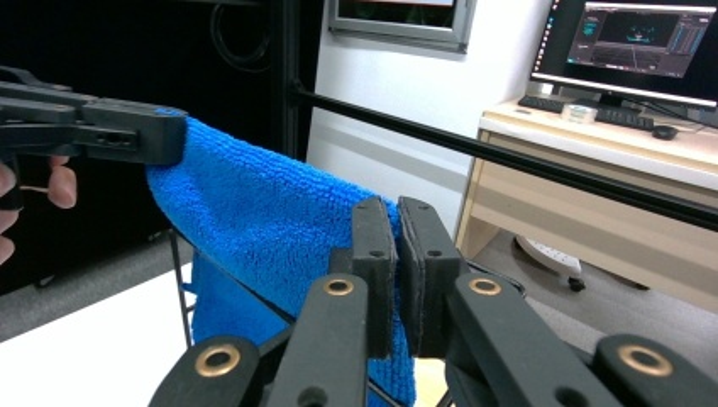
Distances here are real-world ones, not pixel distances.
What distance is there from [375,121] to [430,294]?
118.9cm

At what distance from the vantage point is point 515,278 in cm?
165.0

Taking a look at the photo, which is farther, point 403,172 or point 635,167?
point 403,172

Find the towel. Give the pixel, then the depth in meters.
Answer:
(256, 223), 0.158 meters

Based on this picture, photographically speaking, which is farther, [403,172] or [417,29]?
[403,172]

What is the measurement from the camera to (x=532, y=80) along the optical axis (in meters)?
1.537

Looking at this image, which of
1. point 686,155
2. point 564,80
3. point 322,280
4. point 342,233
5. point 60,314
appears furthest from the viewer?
point 564,80

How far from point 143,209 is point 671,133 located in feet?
6.267

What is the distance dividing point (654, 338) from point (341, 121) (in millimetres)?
1534

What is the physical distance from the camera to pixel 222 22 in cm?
132.7

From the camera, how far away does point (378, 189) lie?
1685 mm

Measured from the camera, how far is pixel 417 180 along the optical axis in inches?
60.55

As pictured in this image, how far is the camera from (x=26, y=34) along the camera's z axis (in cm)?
95.6

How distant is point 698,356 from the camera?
1.333m

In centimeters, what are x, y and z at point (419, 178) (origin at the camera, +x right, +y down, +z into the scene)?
(25.2, -10.0, 152.8)

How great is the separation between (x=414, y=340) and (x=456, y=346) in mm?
14

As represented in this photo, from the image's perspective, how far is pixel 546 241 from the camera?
1318 mm

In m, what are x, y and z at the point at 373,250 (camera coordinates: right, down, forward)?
(0.003, 0.010, 0.080)
